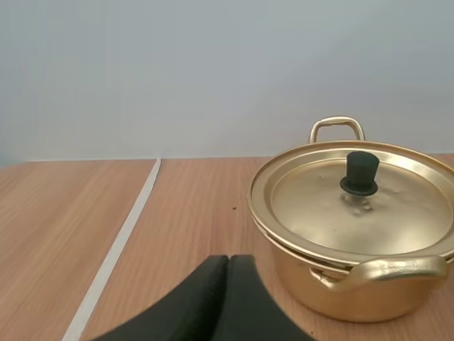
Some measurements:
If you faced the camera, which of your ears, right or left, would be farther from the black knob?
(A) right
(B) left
(A)
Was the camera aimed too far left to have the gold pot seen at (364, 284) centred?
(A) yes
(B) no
(A)
